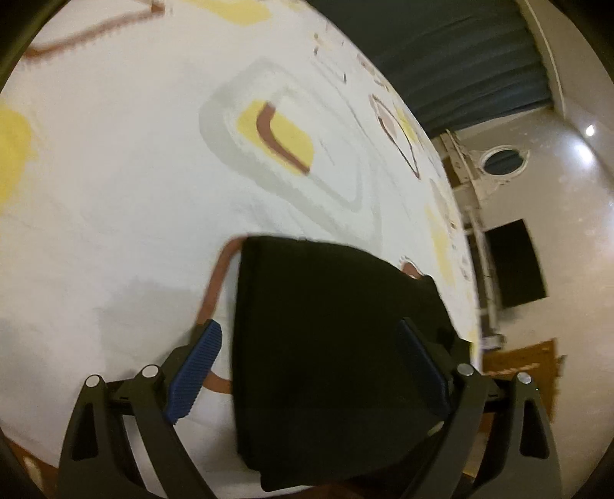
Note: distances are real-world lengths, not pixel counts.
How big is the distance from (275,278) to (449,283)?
0.548 meters

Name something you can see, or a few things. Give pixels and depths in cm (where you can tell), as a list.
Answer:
- wooden floor [526, 369]
- patterned bedsheet [134, 192]: 9.5 cm
- black pants [330, 346]: 15.0 cm

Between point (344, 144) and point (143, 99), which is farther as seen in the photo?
point (344, 144)

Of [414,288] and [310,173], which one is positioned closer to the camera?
[310,173]

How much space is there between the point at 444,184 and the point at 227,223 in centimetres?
128.8

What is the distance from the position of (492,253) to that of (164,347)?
97.74 inches

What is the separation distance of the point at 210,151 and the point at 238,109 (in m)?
0.063

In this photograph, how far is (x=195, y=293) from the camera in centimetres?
11.0

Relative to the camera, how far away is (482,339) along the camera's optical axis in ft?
5.200

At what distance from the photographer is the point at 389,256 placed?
285mm

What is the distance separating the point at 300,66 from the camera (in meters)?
0.282

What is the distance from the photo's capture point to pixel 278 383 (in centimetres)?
12.1

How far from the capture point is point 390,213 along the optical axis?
328mm

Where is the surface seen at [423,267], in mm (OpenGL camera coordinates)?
(200, -15, -380)

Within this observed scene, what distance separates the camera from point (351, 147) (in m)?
0.302

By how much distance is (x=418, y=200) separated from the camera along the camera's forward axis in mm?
505

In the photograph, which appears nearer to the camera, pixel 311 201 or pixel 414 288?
pixel 311 201

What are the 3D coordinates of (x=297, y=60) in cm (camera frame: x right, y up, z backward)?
(-1.8, 32.5, -28.4)
